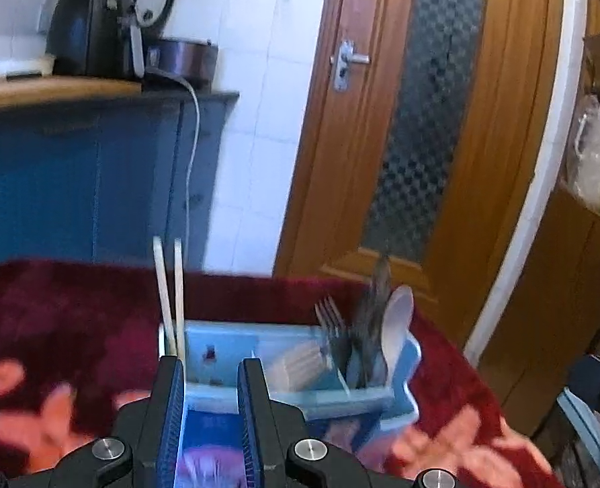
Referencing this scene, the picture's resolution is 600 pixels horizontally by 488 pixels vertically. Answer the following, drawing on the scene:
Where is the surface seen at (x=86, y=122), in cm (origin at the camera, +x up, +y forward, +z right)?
(24.2, 70.3, -40.3)

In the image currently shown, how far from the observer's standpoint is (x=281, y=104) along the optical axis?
1.45 m

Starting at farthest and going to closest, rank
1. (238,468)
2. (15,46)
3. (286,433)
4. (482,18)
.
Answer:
(482,18), (15,46), (238,468), (286,433)

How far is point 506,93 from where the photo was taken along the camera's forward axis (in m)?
1.27

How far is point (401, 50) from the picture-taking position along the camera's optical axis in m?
1.29

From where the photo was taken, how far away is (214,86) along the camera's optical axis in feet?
4.77

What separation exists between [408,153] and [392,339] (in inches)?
48.13

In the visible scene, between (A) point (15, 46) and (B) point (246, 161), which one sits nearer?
(A) point (15, 46)

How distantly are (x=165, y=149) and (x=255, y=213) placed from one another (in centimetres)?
57.6

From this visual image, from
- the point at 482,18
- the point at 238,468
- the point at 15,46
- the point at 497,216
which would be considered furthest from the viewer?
the point at 497,216

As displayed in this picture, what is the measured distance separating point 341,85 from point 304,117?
6.99 inches

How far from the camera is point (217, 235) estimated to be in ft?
5.44

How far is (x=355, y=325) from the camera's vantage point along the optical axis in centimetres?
29.6

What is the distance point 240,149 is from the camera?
1523 mm

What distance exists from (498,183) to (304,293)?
3.713 ft

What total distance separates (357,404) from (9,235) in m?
0.63

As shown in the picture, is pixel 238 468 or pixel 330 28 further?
pixel 330 28

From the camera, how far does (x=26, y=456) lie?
0.23m

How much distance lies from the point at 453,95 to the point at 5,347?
4.719 ft

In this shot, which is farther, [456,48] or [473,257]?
[473,257]

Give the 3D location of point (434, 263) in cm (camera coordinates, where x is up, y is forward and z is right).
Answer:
(-7.0, 152.6, 51.6)

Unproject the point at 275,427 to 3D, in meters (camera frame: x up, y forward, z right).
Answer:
(-0.040, 0.086, -0.004)

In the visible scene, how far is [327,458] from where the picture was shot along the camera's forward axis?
0.07 m
